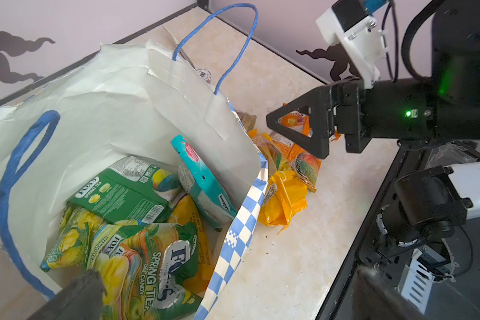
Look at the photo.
If you're looking at the green packet at column 122, row 193 in the image and want to look at the teal packet at column 202, row 185 next, which way do you shift your gaze, right or left?
=> right
To put the upright bag at column 110, row 105 at the image centre by turning the camera, should the camera turn left or right?
=> left
In a 1x2 grid whose cells are indexed by decreasing x, which cell contains the upright bag at column 110, row 105, column 0 or column 1?
=> column 1
